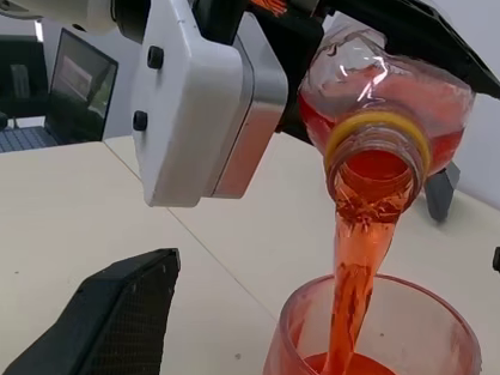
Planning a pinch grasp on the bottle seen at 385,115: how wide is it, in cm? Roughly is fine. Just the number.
6

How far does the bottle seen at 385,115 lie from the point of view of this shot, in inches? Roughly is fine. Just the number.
6

